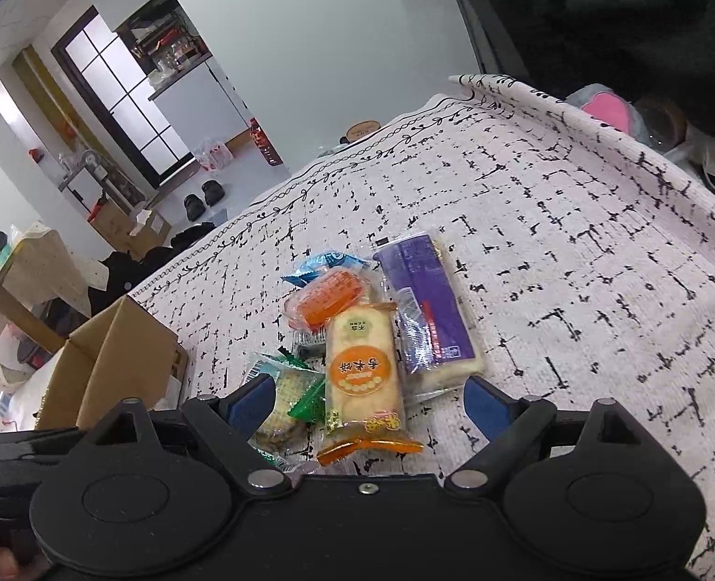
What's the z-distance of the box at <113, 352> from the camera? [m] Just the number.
0.247
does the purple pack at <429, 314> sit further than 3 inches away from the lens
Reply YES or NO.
YES
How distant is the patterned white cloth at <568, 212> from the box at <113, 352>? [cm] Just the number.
39.0
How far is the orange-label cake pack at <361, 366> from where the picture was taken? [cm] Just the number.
18.0
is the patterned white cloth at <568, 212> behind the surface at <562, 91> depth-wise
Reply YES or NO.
NO
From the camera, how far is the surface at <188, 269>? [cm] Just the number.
46.8
